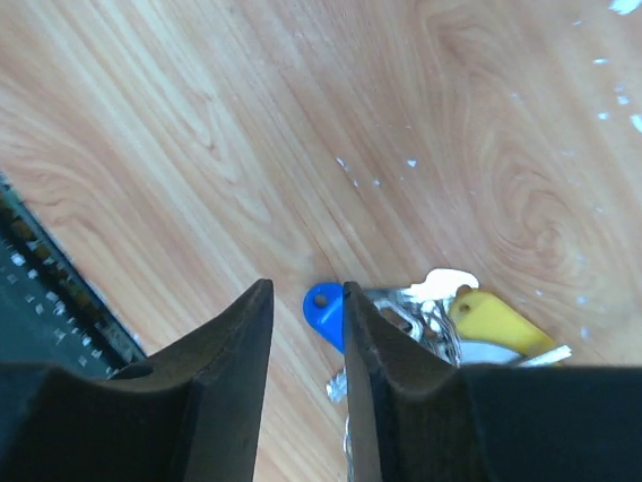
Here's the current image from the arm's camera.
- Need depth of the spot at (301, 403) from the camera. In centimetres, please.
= 19
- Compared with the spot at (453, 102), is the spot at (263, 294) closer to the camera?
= yes
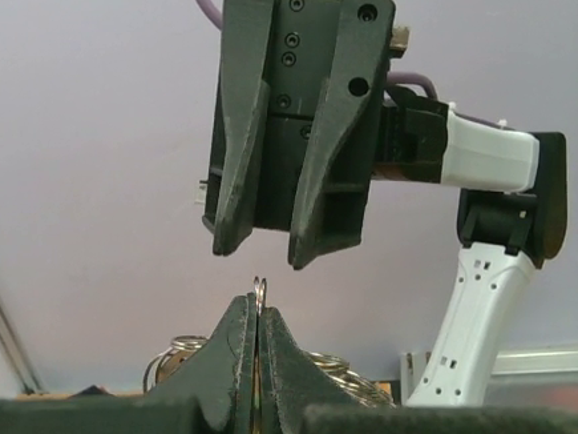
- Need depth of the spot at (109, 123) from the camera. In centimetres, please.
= 77
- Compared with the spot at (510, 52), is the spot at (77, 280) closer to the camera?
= no
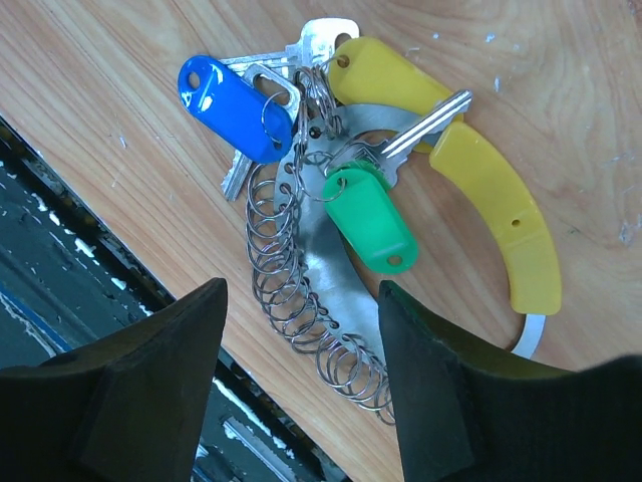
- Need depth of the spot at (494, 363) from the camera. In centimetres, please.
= 7
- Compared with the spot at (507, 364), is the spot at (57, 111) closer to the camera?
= no
